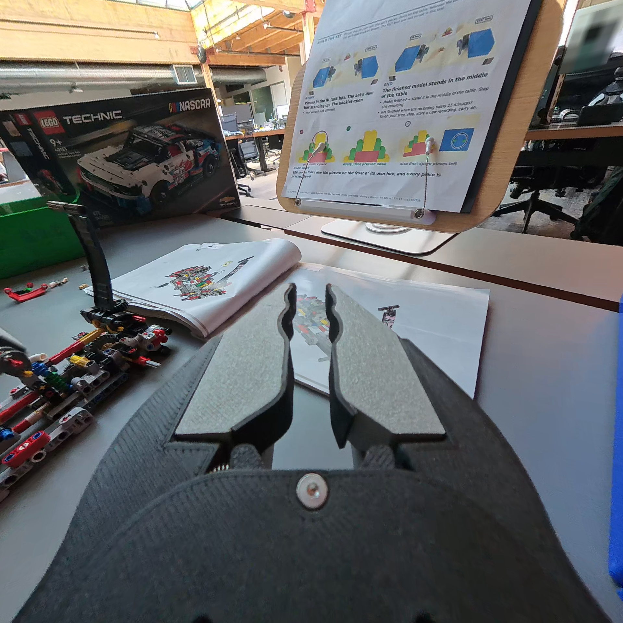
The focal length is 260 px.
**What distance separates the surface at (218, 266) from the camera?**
38.4 centimeters

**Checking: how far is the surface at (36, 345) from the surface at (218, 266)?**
22.8 centimeters

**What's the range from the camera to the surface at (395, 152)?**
34.2 centimeters

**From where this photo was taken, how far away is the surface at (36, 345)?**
30.8 centimeters

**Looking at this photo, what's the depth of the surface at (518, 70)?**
26.9 centimeters

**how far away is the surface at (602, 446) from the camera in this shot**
15.9 centimeters

